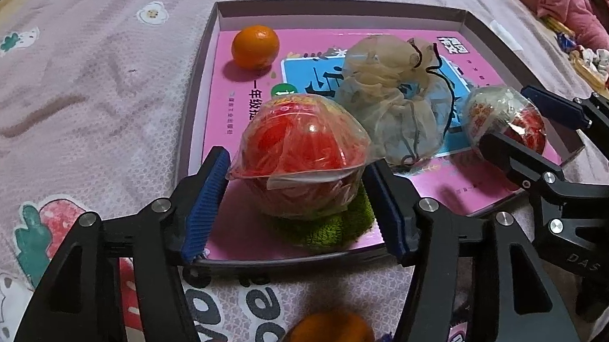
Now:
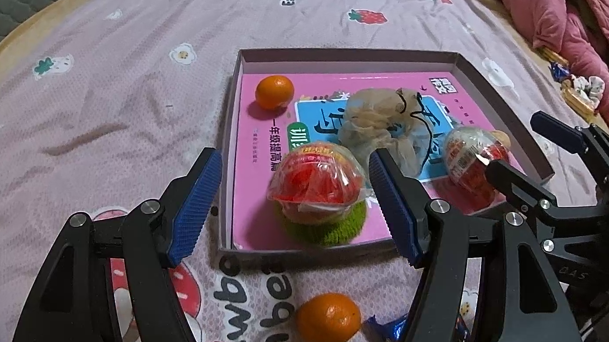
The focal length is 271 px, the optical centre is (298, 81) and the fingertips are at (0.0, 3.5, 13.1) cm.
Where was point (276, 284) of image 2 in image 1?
[259, 300]
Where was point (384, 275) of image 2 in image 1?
[403, 281]
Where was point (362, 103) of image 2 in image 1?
[366, 55]
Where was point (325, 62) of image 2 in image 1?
[316, 16]
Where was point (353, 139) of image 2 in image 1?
[355, 102]
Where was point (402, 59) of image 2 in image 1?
[405, 15]
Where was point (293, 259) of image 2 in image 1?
[280, 269]
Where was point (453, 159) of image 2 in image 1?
[478, 128]
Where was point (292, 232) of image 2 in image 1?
[277, 233]
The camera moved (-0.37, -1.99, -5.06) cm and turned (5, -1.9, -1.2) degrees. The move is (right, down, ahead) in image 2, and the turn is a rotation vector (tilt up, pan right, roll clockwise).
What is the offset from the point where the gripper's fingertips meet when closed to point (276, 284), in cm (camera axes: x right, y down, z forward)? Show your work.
Same point in image 1: (259, 300)
Lens distortion: significant, but it mostly cancels in the depth
With the camera's turn undone = (259, 300) rotated by (-5, 1.9, 1.2) degrees = (260, 340)
Parallax in y = 340 - 284 = 56 px
Pixels from centre = 340 - 81 = 259 px
Depth = (focal length * move down - pixels from centre * move ahead) / parallax = (271 * (-1.99) - 259 * (-5.06)) / 56 = (-539.29 - (-1310.54)) / 56 = 771.25 / 56 = 13.8 cm
Right of the camera ≈ -1.4 cm
Down from the camera ≈ 13.1 cm
Offset = (right, down, depth) - fingertips = (-1.4, 13.1, 13.8) - (0.0, 3.5, 13.1) = (-1.4, 9.6, 0.7) cm
Would closing now pinch that exact spot? no
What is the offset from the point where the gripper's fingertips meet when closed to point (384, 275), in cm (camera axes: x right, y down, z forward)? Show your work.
Same point in image 1: (403, 281)
Lens distortion: significant, but it mostly cancels in the depth
With the camera's turn undone = (403, 281) rotated by (-5, 1.9, 1.2) degrees = (417, 326)
Parallax in y = 326 - 275 = 51 px
Pixels from centre = 326 - 81 = 245 px
Depth = (focal length * move down - pixels from centre * move ahead) / parallax = (271 * (-1.99) - 245 * (-5.06)) / 51 = (-539.29 - (-1239.7)) / 51 = 700.41 / 51 = 13.7 cm
Right of the camera ≈ 5.7 cm
Down from the camera ≈ 12.7 cm
Offset = (right, down, depth) - fingertips = (5.7, 12.7, 13.7) - (0.0, 3.5, 13.1) = (5.7, 9.2, 0.6) cm
Would closing now pinch that exact spot? no
